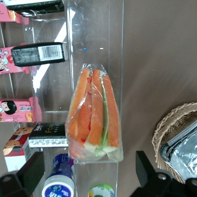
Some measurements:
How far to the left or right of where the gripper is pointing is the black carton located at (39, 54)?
My estimate is 3.1 in to the left.
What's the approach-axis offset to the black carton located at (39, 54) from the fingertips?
3.3 in forward.
